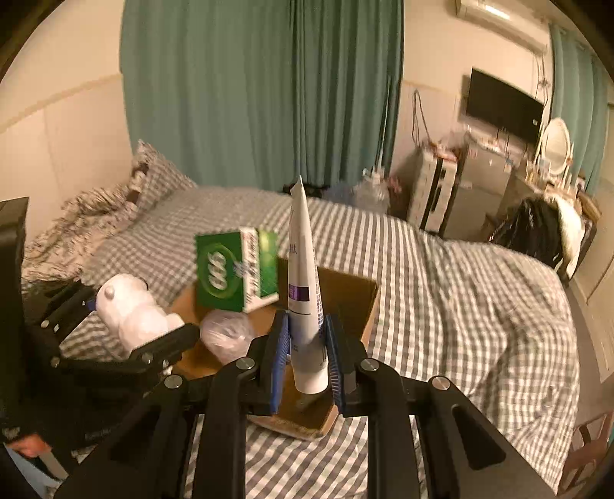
From the viewpoint of this shot, is the white tube at 302,291 under 57 mm away? Answer yes or no.
Answer: No.
Is the surface at 374,133 or is the surface at 228,114 the farther one from the camera?
Answer: surface at 374,133
How far away does the surface at 114,331 sit from the point where this was shot in millimeters? No need to be exact.
Answer: 120
Report the depth difference of the surface at 500,174 with respect to the surface at 300,457. Use millimeters. No need to be exact.
Answer: 999
Looking at this photo, what's the depth of the surface at 312,106 in millimeters? No need to be exact.
Answer: 1845
I want to know how far the surface at 289,57 is from the white tube at 302,291. Use millimeters. No need to be exact.
Answer: 2292
Compute the depth of the surface at 289,57 in camera coordinates. Use millimeters. No need to be exact.
Answer: 1540
Tell me the distance between the surface at 114,331 and the surface at 312,106. Use millimeters. No need to be exact.
Answer: 2245
